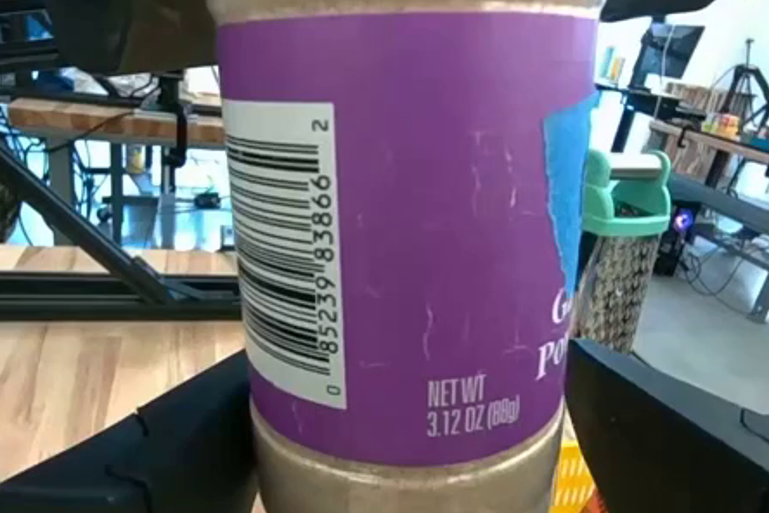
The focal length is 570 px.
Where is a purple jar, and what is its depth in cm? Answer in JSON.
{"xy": [411, 226], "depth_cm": 6.0}
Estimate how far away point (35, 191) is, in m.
0.503
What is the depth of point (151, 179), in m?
2.900
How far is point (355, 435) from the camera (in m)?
0.070
